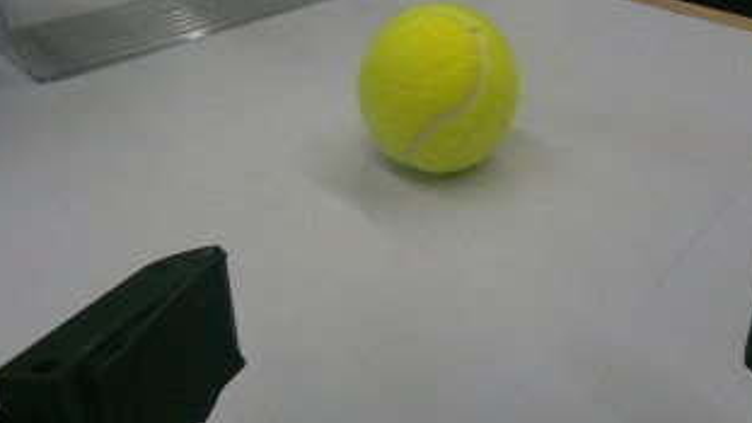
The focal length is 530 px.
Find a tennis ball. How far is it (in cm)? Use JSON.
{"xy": [438, 73], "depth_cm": 18.9}
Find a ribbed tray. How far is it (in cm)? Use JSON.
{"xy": [83, 42], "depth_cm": 32.3}
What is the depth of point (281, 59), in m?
0.318
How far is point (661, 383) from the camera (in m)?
0.155
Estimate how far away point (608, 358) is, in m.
0.161
